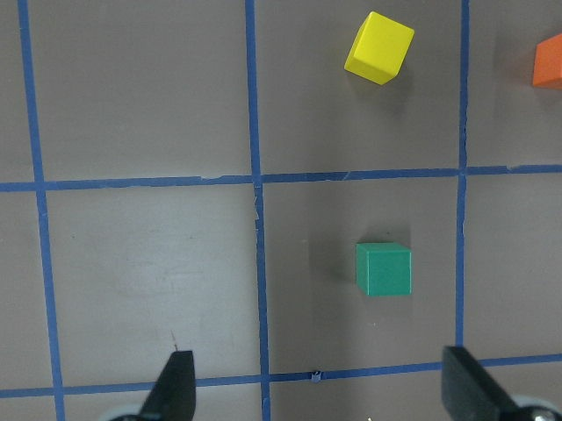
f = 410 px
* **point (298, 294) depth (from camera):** 48 cm.
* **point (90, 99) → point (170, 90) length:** 9 cm.
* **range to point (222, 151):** 46 cm.
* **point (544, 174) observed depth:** 49 cm.
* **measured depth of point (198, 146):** 46 cm.
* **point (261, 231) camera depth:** 47 cm.
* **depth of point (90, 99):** 45 cm.
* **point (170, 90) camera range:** 45 cm.
